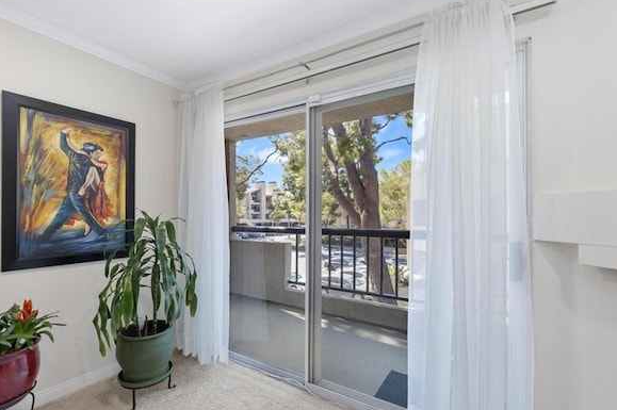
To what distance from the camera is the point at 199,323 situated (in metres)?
2.45

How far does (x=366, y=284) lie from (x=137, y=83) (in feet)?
8.08

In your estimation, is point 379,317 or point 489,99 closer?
point 489,99

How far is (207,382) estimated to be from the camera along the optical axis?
2.16 m

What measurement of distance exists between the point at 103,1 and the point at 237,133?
1200mm

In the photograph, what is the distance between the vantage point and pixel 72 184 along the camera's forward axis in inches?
81.2

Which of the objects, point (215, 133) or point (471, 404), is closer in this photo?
point (471, 404)

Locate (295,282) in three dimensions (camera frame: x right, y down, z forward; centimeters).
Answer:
(-10, 63, 236)

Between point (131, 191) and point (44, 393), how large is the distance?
148cm

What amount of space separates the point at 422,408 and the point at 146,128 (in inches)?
112

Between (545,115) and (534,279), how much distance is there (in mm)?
798

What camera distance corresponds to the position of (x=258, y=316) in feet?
8.55

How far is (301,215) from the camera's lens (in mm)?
2287

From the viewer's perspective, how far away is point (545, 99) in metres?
1.45

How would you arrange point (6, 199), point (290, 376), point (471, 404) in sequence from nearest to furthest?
point (471, 404) < point (6, 199) < point (290, 376)

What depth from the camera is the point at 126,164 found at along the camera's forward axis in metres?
2.38

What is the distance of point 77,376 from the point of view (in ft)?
6.82

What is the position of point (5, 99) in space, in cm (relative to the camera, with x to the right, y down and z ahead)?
(-183, -64, 178)

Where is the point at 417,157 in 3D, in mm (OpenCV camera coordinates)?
(606, -266, 1669)

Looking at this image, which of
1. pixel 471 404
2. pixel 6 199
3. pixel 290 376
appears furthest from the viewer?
pixel 290 376

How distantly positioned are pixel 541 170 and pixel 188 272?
233cm

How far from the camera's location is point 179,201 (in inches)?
105
